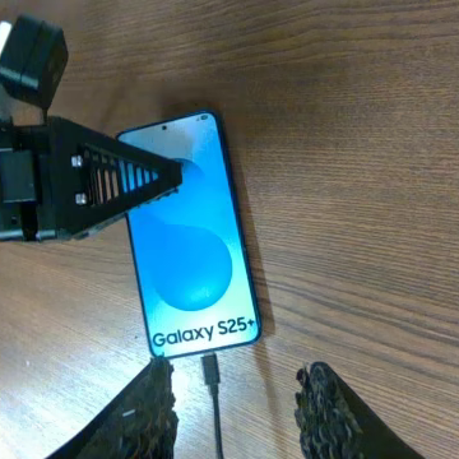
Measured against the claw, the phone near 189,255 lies left.
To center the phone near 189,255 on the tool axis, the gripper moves 3.7 centimetres left and 6.1 centimetres down.
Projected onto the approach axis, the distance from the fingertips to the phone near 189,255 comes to 17.3 centimetres.
